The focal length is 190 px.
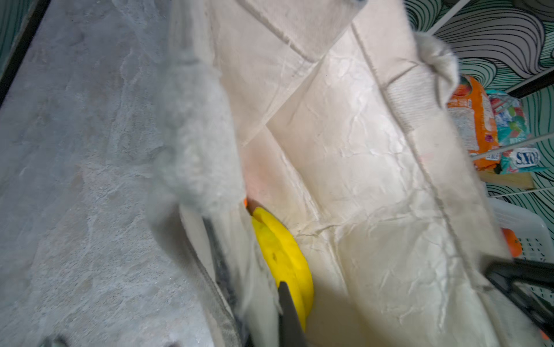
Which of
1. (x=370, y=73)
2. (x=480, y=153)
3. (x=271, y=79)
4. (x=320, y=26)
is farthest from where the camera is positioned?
(x=480, y=153)

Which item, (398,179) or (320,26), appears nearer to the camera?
(320,26)

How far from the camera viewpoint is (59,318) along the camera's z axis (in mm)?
228

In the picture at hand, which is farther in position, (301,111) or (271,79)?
(301,111)

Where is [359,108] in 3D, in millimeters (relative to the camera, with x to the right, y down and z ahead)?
(72, -53, 161)

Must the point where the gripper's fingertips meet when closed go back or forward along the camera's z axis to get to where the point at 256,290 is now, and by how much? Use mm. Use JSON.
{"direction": "back", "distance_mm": 19}

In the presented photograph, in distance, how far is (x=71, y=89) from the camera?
0.291 metres

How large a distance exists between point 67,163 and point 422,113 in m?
0.413

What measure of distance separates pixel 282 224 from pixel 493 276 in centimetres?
20.9

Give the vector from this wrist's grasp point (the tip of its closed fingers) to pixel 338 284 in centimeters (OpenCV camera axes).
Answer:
(9.0, 8.6, 17.0)

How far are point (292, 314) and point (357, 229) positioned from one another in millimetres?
202

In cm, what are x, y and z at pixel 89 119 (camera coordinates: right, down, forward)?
(-27.4, -8.0, 28.9)

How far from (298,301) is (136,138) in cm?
32.1

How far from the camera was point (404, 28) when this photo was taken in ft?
0.405

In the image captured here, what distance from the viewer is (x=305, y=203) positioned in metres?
0.275

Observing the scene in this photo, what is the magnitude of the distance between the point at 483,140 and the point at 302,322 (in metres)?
0.381

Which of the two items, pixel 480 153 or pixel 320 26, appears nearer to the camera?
pixel 320 26

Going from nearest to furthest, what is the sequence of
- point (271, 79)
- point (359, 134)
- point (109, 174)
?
point (271, 79) → point (359, 134) → point (109, 174)

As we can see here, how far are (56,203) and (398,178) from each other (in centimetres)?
41.2

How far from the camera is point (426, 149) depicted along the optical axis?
15.2 cm

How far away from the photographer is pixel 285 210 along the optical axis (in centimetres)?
28.6

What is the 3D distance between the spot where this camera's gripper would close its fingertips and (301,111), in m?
0.144

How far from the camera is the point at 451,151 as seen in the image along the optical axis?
0.149 meters

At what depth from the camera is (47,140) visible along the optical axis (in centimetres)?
26.6

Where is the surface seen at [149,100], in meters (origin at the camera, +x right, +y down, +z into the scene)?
(-0.207, -0.120, 0.325)

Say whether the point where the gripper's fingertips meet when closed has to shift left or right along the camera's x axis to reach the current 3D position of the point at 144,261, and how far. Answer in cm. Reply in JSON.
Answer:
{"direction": "left", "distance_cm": 17.8}

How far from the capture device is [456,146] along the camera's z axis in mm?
148
